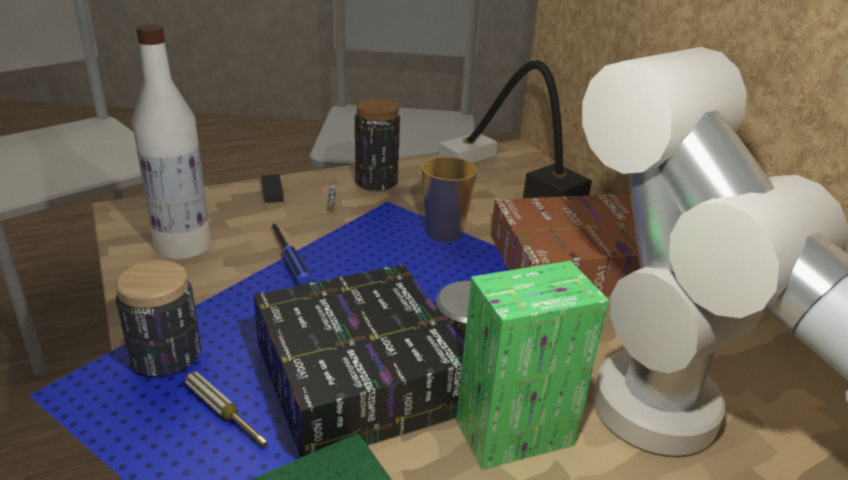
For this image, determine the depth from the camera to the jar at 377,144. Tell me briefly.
The camera is 1.074 m from the jar at 377,144.
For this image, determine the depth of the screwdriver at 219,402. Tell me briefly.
The camera is 0.675 m from the screwdriver at 219,402.
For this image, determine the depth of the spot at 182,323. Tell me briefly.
The camera is 0.703 m from the spot at 182,323.
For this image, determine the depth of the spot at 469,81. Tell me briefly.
The camera is 2.006 m from the spot at 469,81.
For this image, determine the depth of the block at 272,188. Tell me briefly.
The camera is 1.081 m from the block at 272,188.
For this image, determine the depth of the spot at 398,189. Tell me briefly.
The camera is 1.135 m from the spot at 398,189.
